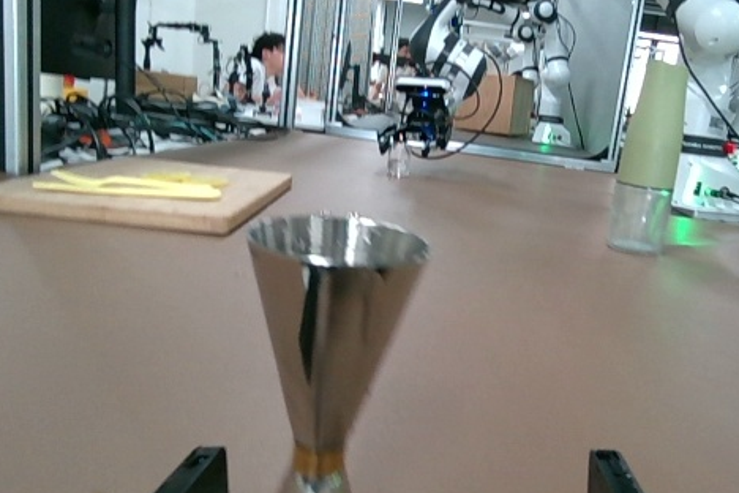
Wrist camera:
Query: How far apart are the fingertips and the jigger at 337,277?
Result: around 59 millimeters
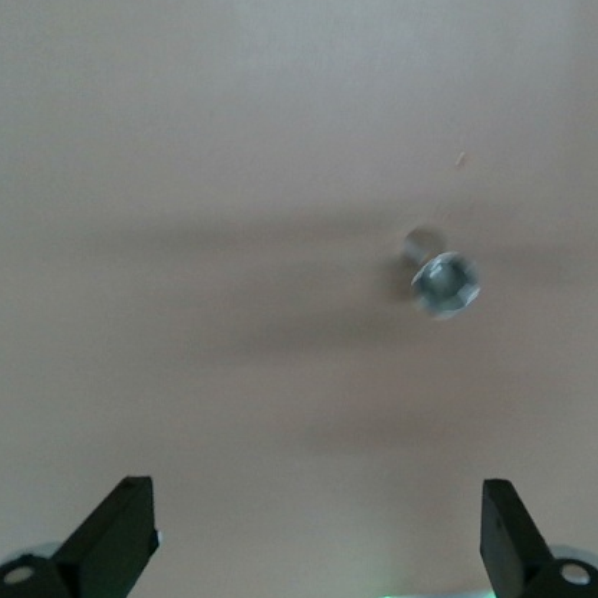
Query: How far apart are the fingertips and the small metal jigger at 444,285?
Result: around 293 millimeters
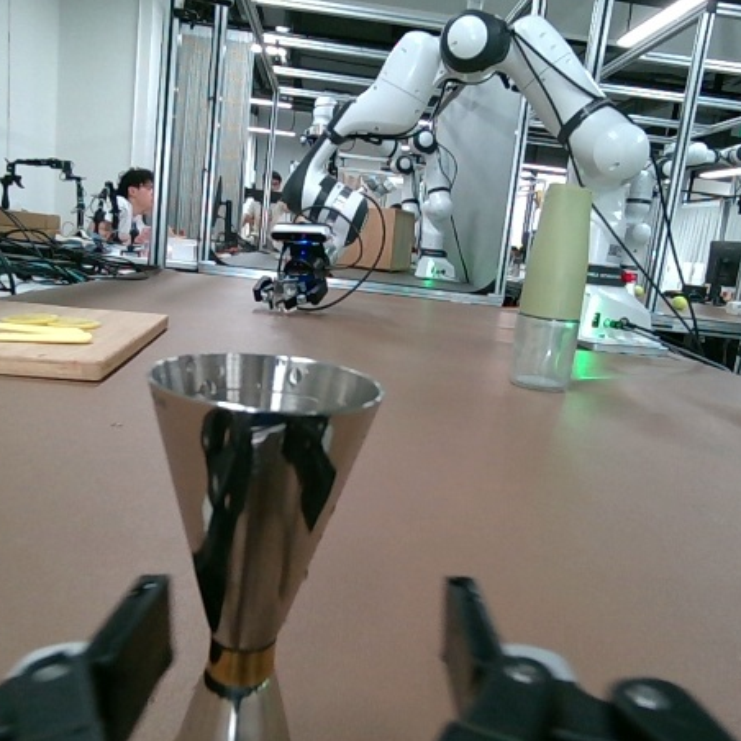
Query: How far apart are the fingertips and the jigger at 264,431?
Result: around 76 millimeters
